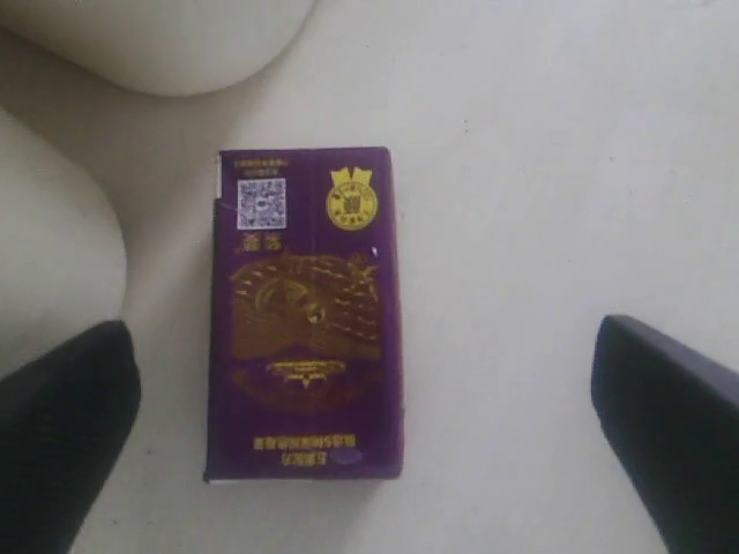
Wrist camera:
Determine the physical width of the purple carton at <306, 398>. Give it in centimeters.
Around 4.7 centimeters across.

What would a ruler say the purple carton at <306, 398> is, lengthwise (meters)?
It's about 0.081 meters long.

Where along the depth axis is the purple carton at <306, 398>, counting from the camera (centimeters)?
That's 14.0 centimeters.

